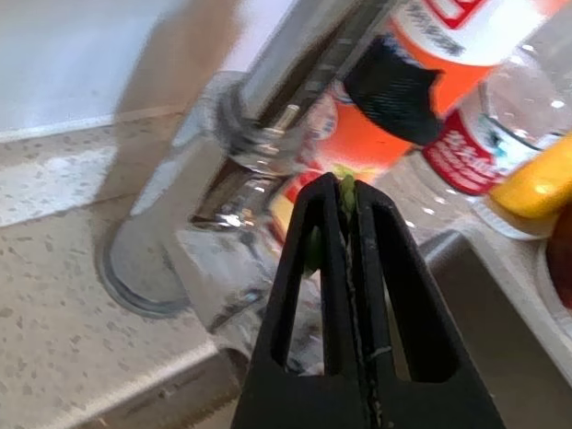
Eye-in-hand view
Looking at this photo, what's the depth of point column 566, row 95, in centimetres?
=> 29.1
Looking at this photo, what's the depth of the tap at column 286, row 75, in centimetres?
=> 18.2
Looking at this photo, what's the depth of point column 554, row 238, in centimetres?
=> 42.9
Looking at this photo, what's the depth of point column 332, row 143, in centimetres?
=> 27.8
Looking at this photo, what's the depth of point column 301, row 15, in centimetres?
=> 17.3
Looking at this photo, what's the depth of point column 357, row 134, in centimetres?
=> 27.0
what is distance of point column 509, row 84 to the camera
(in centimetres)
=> 29.1
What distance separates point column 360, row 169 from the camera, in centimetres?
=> 28.4
